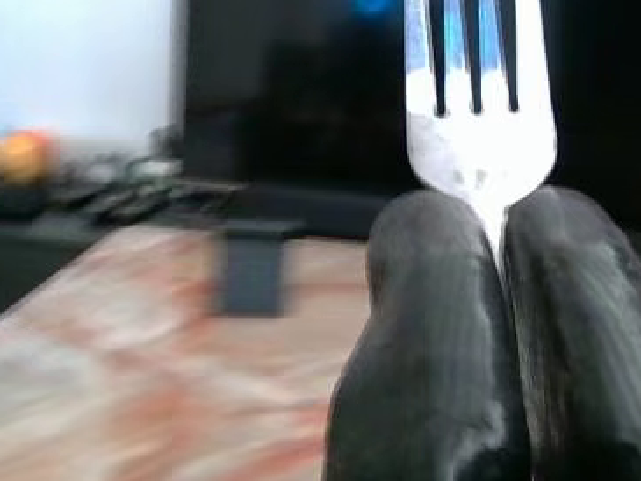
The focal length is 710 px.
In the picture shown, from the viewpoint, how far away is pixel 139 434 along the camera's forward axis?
44.0 centimetres

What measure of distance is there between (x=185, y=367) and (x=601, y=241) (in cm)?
47.8

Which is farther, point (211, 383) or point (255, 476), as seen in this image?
point (211, 383)

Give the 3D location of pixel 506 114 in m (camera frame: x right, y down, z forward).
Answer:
(0.030, -0.020, 0.111)

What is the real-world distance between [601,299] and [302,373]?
47.3 cm

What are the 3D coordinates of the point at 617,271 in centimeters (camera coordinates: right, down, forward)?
(3.0, 0.3, 6.8)

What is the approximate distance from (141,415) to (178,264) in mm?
303

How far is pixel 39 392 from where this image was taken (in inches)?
19.05

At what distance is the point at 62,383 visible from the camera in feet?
1.62

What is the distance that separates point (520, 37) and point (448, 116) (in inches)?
0.91

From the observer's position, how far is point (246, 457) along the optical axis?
42.3 centimetres

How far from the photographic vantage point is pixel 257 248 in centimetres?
62.3

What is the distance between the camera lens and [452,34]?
11.4 centimetres

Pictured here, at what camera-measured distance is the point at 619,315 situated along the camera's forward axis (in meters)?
0.06

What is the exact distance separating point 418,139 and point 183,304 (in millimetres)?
550

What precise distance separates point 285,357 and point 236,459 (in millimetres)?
136

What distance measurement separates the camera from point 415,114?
0.369 feet

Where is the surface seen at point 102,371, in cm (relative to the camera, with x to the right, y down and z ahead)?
(-15.2, 9.2, 51.3)

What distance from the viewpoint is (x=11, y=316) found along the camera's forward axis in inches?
23.40
